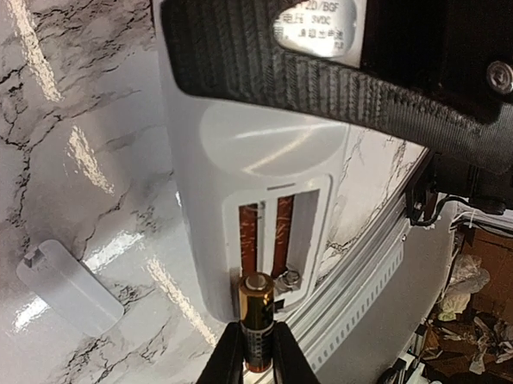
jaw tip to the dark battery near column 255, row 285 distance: 2.9 cm
